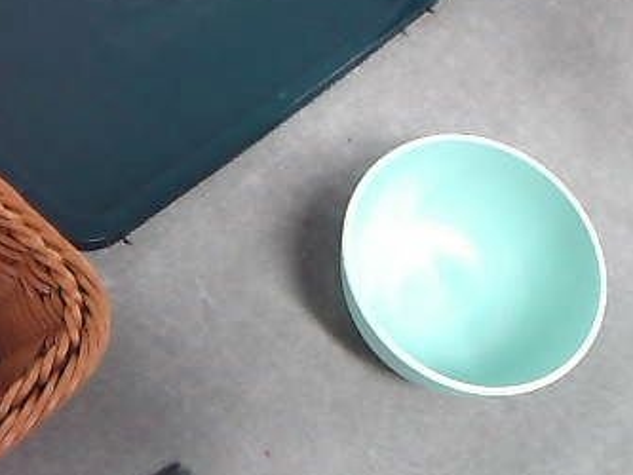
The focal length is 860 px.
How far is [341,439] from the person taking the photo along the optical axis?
37.0 centimetres

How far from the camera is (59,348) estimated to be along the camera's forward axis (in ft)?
0.989

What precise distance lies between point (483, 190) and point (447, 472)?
0.130 metres

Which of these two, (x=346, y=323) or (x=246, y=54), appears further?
(x=246, y=54)

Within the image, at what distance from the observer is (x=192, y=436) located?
358 millimetres

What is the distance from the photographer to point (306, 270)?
400 millimetres

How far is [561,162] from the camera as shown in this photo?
460 millimetres

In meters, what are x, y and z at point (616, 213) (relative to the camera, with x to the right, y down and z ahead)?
(0.163, -0.013, 0.454)

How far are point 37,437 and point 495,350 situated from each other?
19.5cm

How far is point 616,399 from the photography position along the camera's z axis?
40.6 centimetres

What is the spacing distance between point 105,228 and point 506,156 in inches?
6.98

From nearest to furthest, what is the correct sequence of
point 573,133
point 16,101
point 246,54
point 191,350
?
point 191,350, point 16,101, point 246,54, point 573,133

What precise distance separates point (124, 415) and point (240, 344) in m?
0.055

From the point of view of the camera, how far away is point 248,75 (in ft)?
1.422

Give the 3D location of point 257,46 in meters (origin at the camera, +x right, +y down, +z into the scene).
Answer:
(-0.028, -0.094, 0.441)

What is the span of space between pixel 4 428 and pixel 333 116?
22.1cm

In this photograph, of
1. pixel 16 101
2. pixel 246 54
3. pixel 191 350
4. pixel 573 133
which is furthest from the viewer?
pixel 573 133

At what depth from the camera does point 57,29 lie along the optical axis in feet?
1.379

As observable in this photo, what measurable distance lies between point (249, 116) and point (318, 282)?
88 millimetres

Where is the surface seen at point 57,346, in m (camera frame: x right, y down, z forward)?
(-0.085, 0.037, 0.302)

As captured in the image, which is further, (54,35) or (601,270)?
(54,35)

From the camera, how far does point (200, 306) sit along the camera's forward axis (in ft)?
1.253
